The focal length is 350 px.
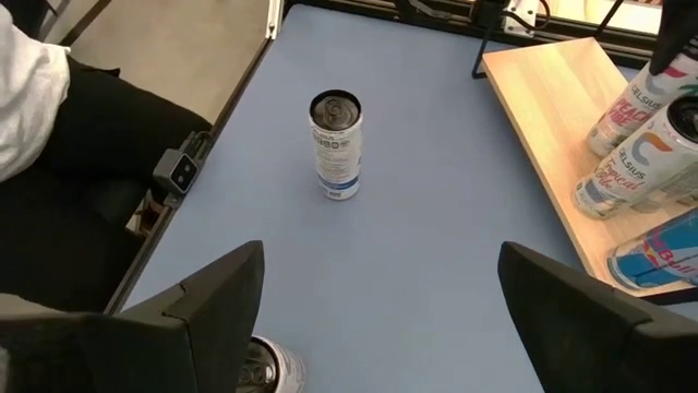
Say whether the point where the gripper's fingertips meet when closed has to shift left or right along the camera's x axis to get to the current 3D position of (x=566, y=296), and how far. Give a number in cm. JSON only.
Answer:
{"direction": "right", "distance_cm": 3.6}

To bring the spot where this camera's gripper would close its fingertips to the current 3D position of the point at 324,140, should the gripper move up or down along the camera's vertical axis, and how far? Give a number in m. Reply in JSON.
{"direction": "up", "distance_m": 0.079}

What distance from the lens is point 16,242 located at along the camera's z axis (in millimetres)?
495

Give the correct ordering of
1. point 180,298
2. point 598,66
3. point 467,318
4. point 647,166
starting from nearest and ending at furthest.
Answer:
point 180,298 → point 647,166 → point 467,318 → point 598,66

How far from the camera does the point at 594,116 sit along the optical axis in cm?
49.8

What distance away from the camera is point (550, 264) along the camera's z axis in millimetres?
88

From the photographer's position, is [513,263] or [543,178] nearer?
[513,263]

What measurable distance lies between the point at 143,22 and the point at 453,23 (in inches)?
76.28

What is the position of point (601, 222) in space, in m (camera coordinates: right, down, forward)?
(0.300, 0.029, 0.426)

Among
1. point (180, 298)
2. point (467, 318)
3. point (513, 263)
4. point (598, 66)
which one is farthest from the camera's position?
point (598, 66)

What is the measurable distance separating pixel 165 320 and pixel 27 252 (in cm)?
61.2

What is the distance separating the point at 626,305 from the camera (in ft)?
0.223

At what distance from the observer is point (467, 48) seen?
0.622m

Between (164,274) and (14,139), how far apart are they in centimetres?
33.4

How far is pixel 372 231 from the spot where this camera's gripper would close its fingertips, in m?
0.355

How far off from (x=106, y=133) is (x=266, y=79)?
0.998 feet

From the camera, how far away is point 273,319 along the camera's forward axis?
41.1 centimetres

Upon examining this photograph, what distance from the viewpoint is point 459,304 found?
42.1 centimetres

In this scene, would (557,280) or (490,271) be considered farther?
(490,271)

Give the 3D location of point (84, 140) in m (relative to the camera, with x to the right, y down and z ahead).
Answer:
(-0.464, -0.100, 0.602)

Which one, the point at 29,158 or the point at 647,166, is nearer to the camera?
the point at 647,166

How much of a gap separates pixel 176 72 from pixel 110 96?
125.1cm

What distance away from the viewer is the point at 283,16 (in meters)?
0.654

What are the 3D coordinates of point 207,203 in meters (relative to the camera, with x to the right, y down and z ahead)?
(-0.200, 0.007, 0.482)

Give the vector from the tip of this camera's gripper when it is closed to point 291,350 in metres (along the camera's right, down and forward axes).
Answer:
(-0.081, 0.152, 0.285)

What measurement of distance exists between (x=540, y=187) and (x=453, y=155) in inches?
5.02

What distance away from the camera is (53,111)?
56.1 cm
